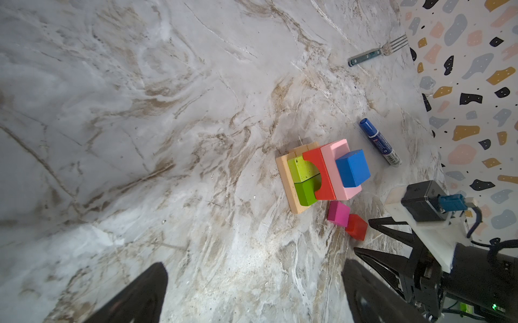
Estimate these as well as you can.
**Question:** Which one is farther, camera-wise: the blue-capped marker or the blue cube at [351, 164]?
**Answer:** The farther one is the blue-capped marker.

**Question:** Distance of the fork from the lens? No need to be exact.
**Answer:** Roughly 0.43 metres.

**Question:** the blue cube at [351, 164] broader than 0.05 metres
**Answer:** no

